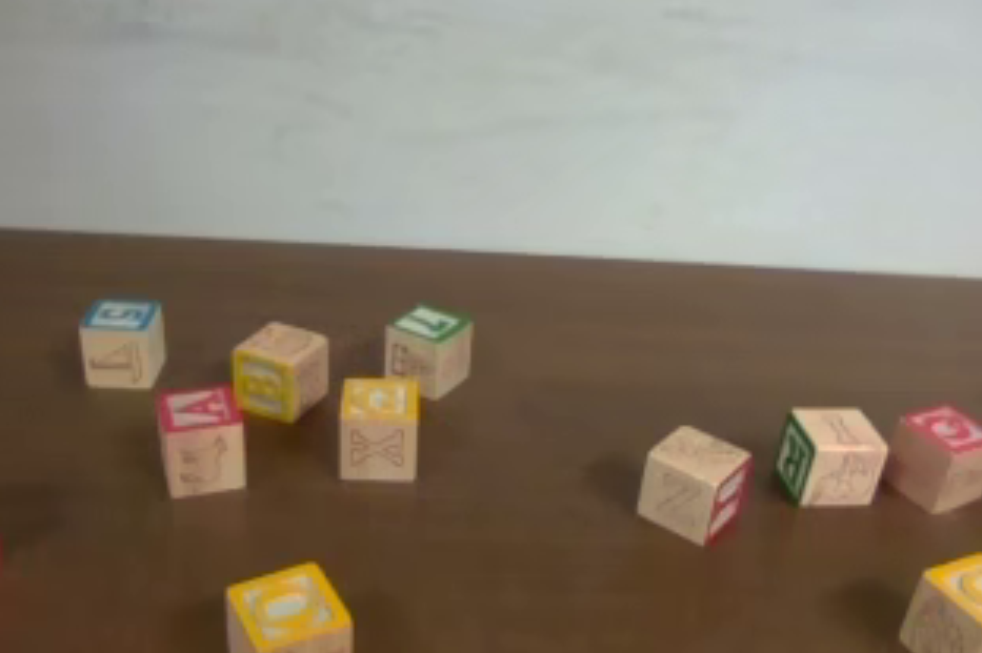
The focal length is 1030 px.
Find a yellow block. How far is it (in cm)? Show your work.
Position in the image: (285, 604)
Opposite edges: (241, 621), (332, 593)
Size in the image = sqrt((332 - 241)^2 + (621 - 593)^2) = 95 px
Real size ≈ 2.8 cm
Depth = focal length * real size / size in the image = 1030 * 2.8 / 95 = 30.4 cm
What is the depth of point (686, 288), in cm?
60.7
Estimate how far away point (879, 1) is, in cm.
56.2
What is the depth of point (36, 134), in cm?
59.3
